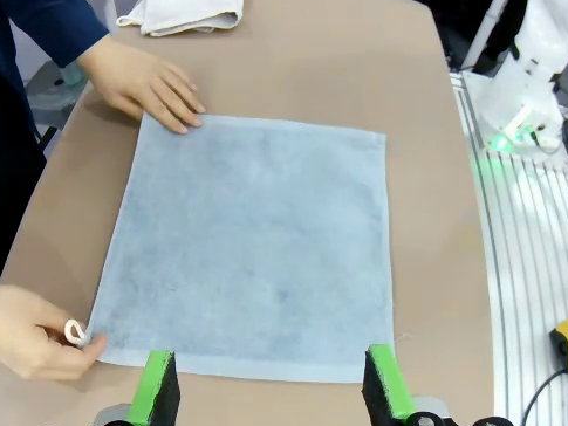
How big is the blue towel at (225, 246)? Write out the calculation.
Actual size ≈ 32.9 cm
Opposite edges: (112, 238), (389, 258)
Apparent size = √((389 − 112)² + (258 − 238)²) = 278 px
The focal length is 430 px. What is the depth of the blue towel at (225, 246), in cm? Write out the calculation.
Depth = focal length × actual size / apparent size = 430 × 32.9 / 278 = 50.9 cm
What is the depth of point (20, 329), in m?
0.338
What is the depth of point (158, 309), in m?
0.449
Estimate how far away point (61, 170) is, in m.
0.531
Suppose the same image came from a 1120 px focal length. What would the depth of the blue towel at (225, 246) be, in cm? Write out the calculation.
Depth = focal length × actual size / apparent size = 1120 × 32.9 / 278 = 132.5 cm
